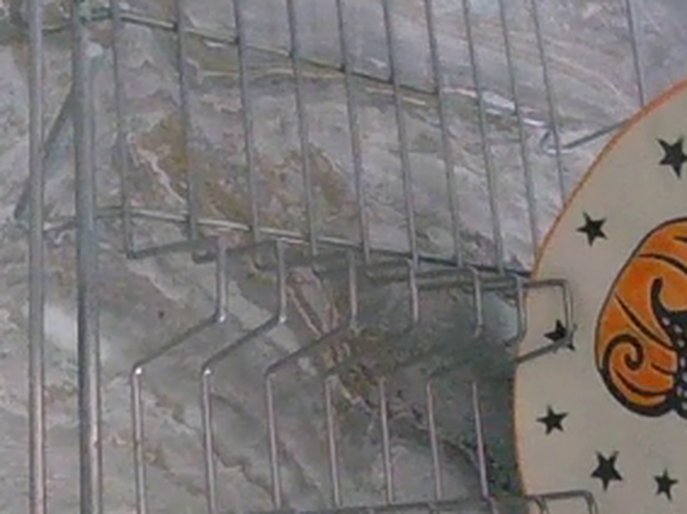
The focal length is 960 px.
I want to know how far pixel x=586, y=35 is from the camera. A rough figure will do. Approx. 0.57 m
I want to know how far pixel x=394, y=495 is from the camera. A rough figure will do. Approx. 0.39 m
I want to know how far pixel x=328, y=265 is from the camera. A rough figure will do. Approx. 0.41 m
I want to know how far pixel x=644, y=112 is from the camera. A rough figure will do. Approx. 0.33 m
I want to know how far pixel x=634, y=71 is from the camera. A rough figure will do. Approx. 0.59 m
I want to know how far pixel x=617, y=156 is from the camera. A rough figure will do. Approx. 0.35 m
